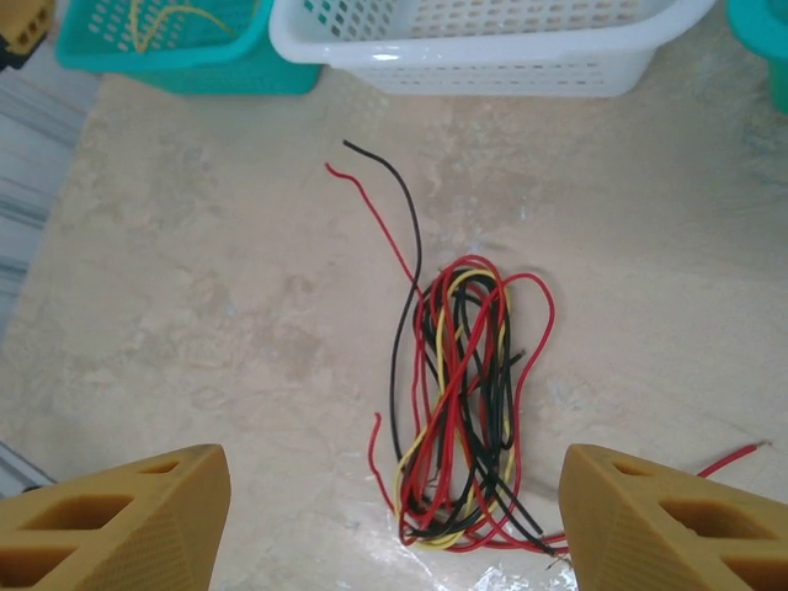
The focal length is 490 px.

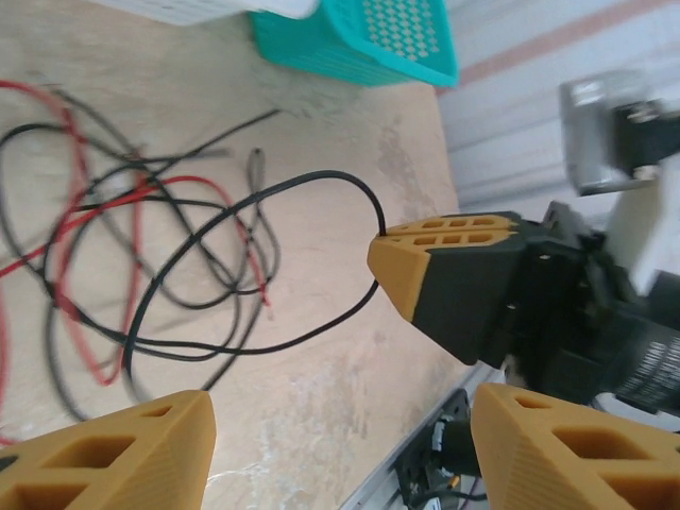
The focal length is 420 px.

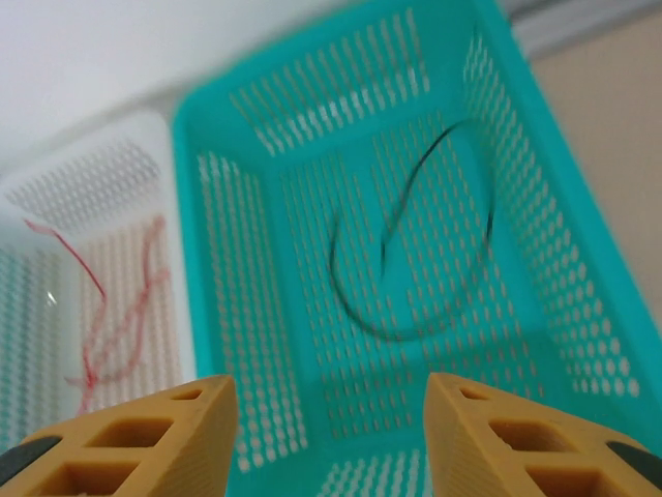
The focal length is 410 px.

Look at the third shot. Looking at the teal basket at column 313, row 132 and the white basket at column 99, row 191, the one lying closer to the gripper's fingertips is the teal basket.
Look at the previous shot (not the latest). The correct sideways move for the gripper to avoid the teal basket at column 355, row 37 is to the left.
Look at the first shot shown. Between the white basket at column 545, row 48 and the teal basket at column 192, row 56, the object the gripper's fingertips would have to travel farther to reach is the teal basket.
